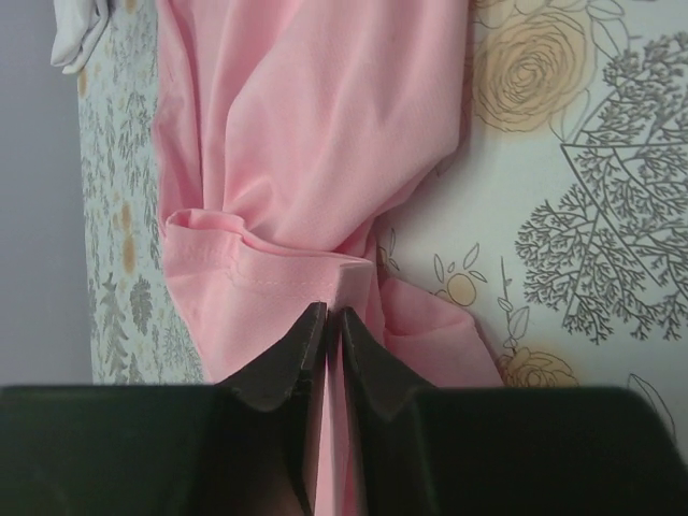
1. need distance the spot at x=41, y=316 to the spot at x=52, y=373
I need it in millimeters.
Roughly 77 millimeters.
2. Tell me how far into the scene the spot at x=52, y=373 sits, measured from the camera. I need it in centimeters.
It's roughly 55.6 centimeters from the lens.
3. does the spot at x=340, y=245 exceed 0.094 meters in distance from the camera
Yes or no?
yes
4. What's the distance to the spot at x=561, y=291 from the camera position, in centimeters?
That's 13.2 centimeters.
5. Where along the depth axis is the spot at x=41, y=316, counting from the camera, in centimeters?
Roughly 55.5 centimeters from the viewpoint.
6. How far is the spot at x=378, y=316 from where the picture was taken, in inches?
Maybe 6.6 inches.
